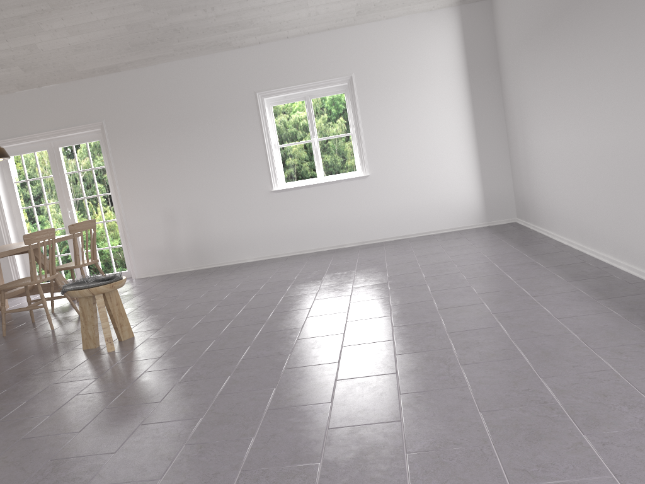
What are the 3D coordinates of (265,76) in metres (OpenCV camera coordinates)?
(-0.70, -2.04, 6.88)

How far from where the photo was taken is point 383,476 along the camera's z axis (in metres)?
1.86

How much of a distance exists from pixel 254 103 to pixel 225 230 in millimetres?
1653

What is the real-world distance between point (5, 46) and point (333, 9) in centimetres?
386

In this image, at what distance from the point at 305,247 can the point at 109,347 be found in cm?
348

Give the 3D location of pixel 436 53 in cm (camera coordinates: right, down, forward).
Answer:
(136, -224, 665)

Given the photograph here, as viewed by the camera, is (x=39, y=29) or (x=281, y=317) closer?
(x=281, y=317)

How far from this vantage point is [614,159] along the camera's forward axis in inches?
149

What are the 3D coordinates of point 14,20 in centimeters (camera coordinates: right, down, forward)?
(-344, -248, 625)

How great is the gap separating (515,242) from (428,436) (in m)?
3.83

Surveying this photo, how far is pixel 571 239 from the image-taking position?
493 cm

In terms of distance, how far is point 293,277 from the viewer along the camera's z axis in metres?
5.65

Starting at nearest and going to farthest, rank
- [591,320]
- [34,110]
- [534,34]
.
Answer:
[591,320] < [534,34] < [34,110]

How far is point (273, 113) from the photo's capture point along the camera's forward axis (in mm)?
7147

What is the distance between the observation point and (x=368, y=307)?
4.01 meters

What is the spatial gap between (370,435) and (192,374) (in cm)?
142

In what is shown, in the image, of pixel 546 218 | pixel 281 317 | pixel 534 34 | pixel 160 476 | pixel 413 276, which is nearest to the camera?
pixel 160 476

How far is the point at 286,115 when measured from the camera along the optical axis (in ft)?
23.4

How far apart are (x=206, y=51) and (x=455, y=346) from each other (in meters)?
5.31

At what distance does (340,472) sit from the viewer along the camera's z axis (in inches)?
75.6

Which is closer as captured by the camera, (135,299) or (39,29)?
(135,299)

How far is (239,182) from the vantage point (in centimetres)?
711
